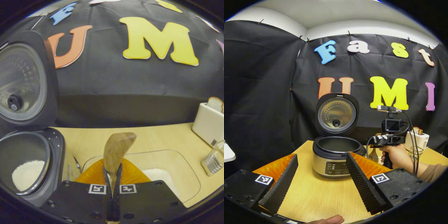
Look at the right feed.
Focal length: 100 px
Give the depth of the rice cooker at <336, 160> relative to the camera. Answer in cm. Approx. 27.8 centimetres.
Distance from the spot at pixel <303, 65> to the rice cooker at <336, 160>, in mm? Approx. 1024 millimetres.
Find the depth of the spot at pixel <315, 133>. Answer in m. Approx. 0.871 metres.
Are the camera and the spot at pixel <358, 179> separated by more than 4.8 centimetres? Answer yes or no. Yes.
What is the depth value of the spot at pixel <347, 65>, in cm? Approx. 81.0 centimetres.
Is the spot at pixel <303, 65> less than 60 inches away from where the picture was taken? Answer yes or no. Yes.
